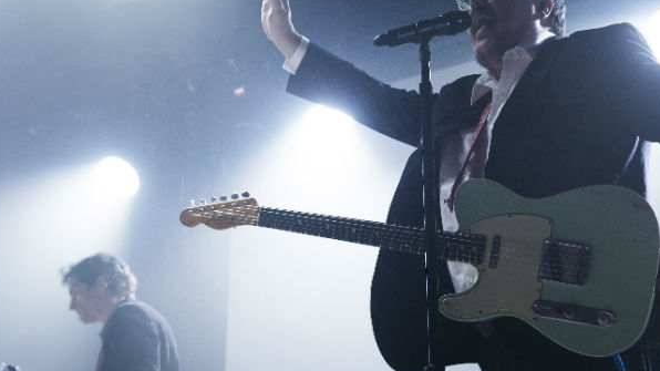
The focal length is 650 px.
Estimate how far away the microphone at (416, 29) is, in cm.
197.8
